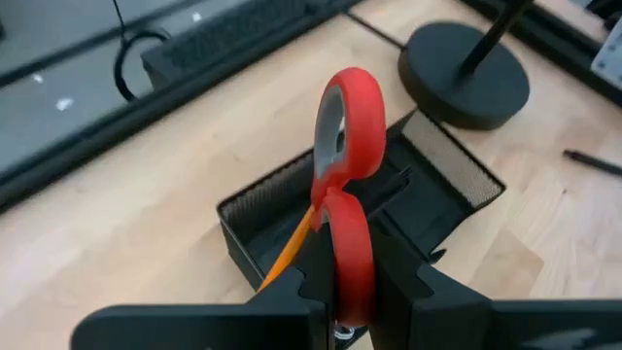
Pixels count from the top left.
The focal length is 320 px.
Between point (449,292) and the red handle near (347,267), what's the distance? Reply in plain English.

Roughly 2.4 cm.

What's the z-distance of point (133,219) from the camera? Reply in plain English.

Estimated at 25.0 cm.

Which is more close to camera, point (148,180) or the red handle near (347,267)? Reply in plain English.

The nearer one is the red handle near (347,267).

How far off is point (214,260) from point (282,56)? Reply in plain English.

Just about 23.3 cm.

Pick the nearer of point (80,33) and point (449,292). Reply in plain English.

It looks like point (449,292) is nearer.

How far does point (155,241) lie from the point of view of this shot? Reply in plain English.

24.6 cm.

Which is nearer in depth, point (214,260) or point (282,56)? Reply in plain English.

Should be point (214,260).

